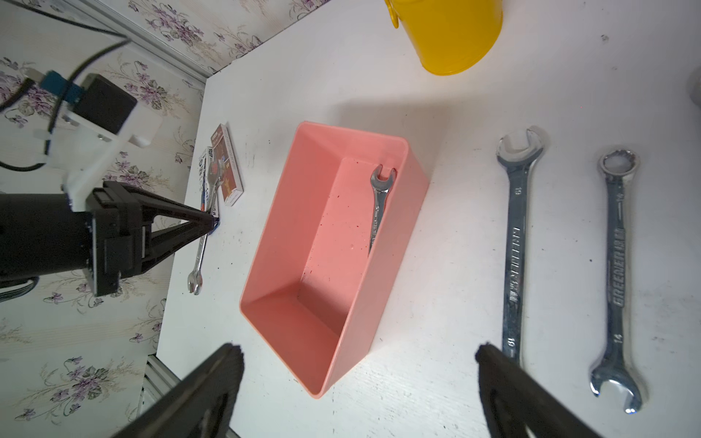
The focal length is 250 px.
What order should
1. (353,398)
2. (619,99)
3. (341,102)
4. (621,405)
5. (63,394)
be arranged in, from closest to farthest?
(621,405)
(619,99)
(353,398)
(341,102)
(63,394)

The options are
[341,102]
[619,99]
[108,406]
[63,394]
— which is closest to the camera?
[619,99]

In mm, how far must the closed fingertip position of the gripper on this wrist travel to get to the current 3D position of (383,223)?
132

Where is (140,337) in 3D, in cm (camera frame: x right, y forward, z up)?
(-52.8, 61.7, -27.9)

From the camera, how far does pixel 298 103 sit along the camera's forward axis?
440mm

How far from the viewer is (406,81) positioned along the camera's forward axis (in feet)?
1.044

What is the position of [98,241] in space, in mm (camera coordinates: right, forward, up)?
(-180, 175, -15)

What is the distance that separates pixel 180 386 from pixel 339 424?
0.292 m

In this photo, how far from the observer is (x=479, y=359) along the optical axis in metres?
0.093

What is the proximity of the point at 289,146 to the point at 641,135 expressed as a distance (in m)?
0.419

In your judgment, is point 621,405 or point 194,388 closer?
point 194,388

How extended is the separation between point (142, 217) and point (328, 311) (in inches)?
8.84

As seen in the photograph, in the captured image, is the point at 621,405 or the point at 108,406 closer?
the point at 621,405

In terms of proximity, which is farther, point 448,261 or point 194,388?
point 448,261

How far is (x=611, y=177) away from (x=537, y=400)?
0.215 meters

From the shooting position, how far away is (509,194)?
231mm

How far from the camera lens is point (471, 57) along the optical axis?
266 millimetres

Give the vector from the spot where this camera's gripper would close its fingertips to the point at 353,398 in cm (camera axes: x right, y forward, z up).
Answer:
(0.4, 19.7, -14.9)

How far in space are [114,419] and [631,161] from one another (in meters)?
1.001

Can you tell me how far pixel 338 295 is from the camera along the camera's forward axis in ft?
1.065

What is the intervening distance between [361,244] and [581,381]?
22.4cm

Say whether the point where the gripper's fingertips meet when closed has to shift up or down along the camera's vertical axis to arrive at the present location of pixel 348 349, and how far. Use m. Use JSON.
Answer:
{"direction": "down", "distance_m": 0.068}

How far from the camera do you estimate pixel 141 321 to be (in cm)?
61.7

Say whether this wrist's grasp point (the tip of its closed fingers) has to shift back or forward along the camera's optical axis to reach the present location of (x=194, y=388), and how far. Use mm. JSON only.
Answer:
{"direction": "back", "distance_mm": 21}

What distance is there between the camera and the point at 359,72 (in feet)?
1.209

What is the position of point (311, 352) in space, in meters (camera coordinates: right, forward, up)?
(-0.044, 0.276, -0.141)

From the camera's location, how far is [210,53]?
65.7 centimetres
